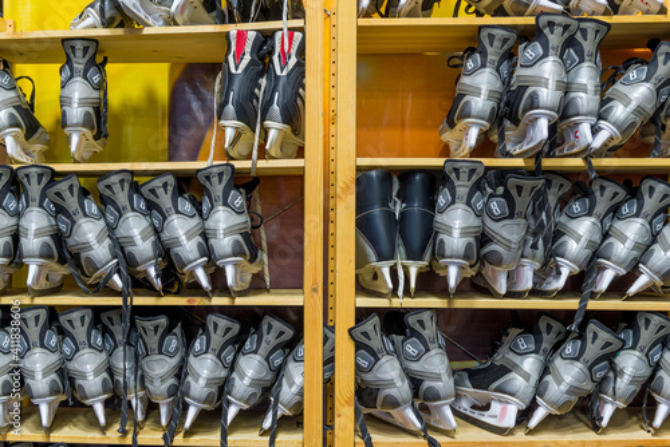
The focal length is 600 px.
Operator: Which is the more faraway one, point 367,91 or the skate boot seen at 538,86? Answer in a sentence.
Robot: It's point 367,91.
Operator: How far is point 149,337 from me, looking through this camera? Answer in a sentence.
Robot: It's about 1.20 m away.
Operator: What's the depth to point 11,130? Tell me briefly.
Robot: Close to 1.21 m.
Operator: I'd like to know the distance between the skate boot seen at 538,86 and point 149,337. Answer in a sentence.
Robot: My estimate is 0.90 m.
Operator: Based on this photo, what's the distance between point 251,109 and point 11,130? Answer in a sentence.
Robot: That's roughly 0.50 m.
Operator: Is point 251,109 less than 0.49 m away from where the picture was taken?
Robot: no
